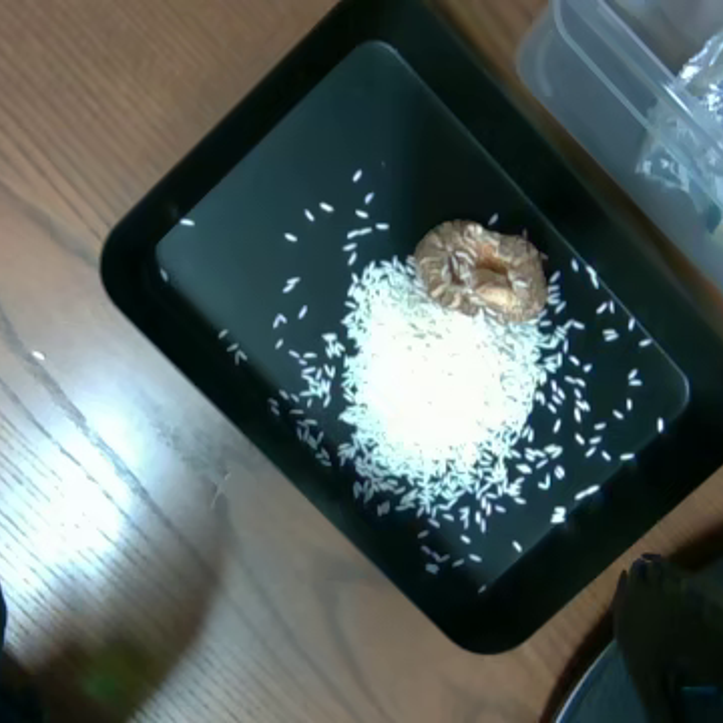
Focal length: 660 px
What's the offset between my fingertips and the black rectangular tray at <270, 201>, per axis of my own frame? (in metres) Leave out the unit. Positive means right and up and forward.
(-0.02, 0.00, 0.25)
